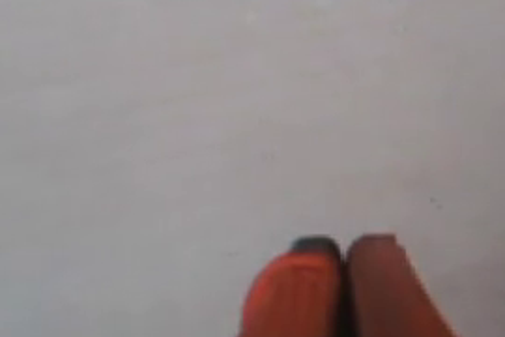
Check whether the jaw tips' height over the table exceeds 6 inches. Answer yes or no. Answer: no
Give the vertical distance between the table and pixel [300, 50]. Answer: 0.0 inches
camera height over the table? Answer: 8.9 inches
